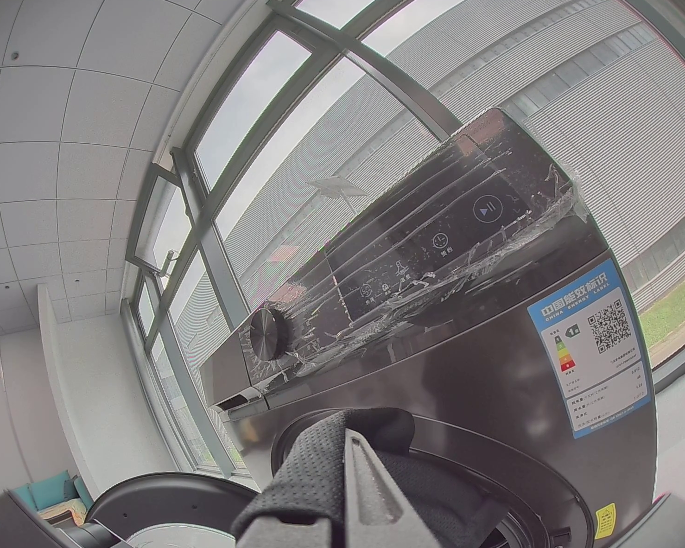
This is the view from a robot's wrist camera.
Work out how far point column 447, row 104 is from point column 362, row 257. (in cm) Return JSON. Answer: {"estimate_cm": 95.3}
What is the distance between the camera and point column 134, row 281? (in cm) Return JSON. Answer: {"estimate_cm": 286.0}
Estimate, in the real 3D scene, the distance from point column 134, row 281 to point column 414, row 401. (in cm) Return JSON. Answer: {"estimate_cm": 414.1}
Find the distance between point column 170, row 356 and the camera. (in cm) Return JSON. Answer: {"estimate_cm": 214.9}
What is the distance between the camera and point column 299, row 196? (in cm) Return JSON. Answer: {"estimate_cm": 121.5}
